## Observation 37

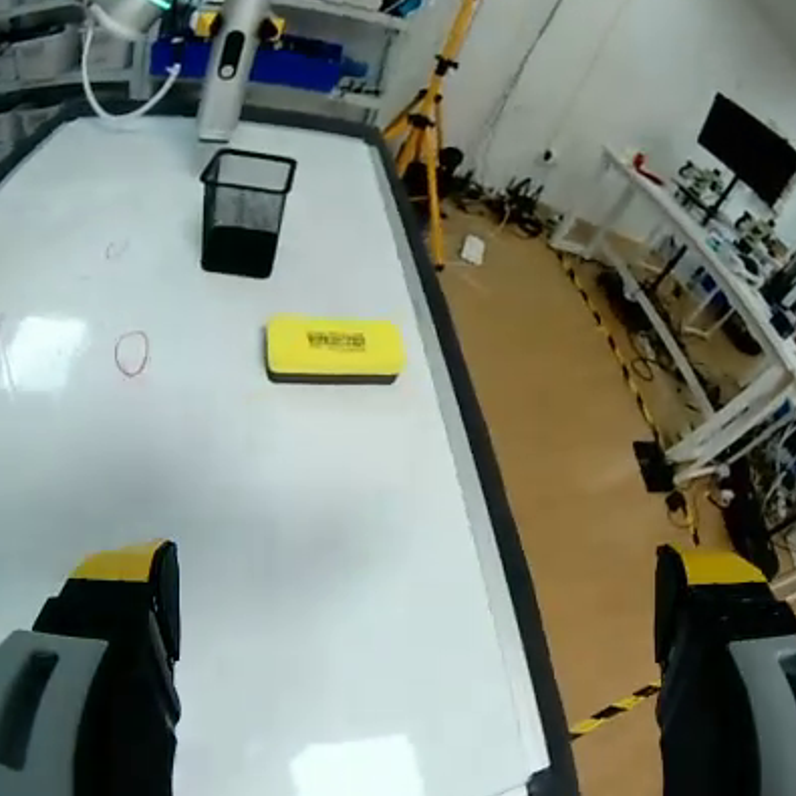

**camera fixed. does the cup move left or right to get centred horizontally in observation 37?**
right

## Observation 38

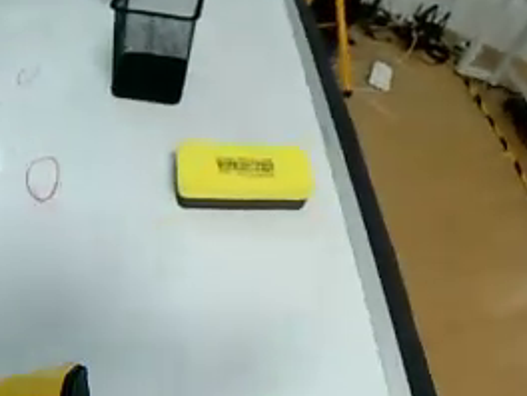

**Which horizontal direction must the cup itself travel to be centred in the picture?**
right

